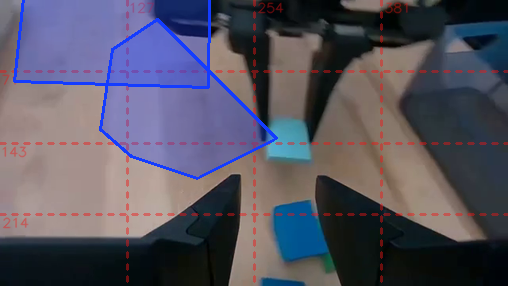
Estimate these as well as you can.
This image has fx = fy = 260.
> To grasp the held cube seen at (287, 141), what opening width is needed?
That'd be about 0.030 m.
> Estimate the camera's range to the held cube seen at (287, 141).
0.180 m or so.
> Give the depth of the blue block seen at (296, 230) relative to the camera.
The camera is 0.179 m from the blue block seen at (296, 230).
